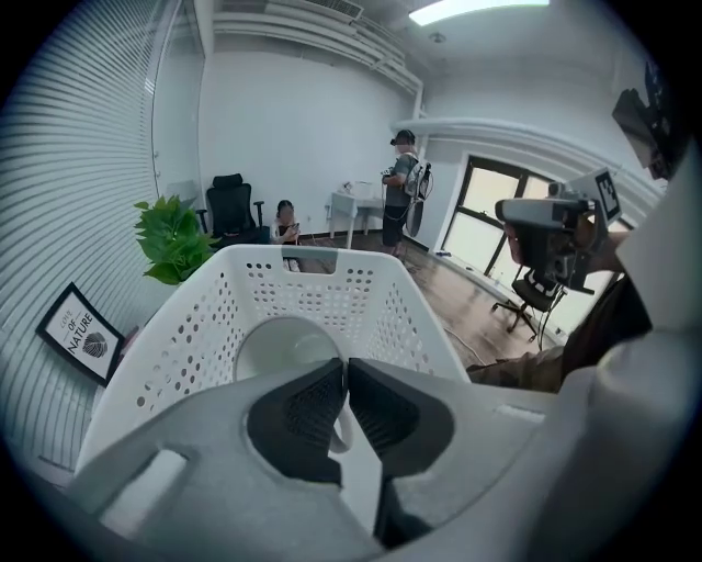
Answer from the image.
Q1. Check if pixel x=386, y=131 is closer to camera than pixel x=405, y=172.
A1. no

Q2. Check if pixel x=438, y=290 is closer to camera than pixel x=233, y=191.
A2. no

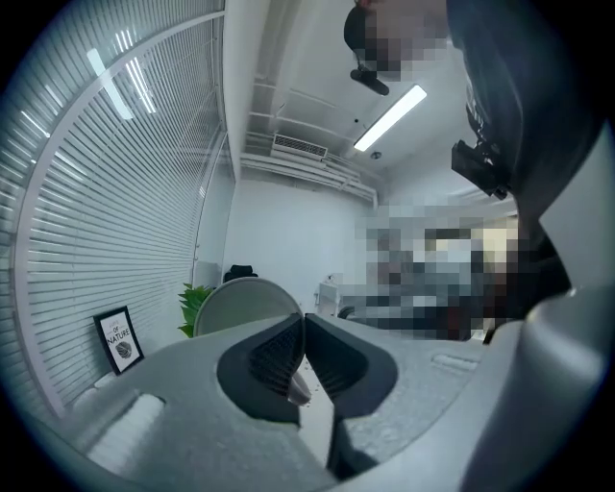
Q3. Check if pixel x=369, y=202 is closer to camera than pixel x=299, y=302.
A3. no

Q4. Check if pixel x=280, y=193 is closer to camera than pixel x=236, y=132.
A4. no

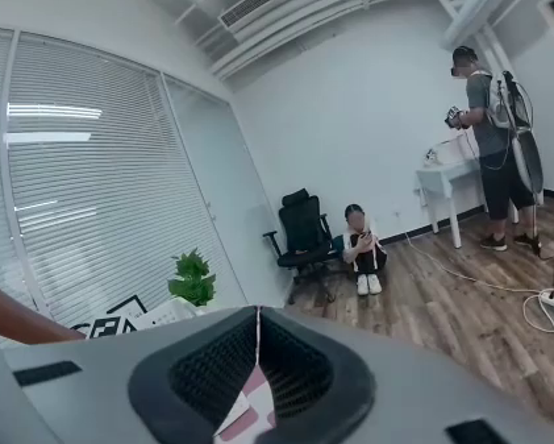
Q5. Check if pixel x=279, y=252 is closer to camera than pixel x=258, y=167.
A5. yes

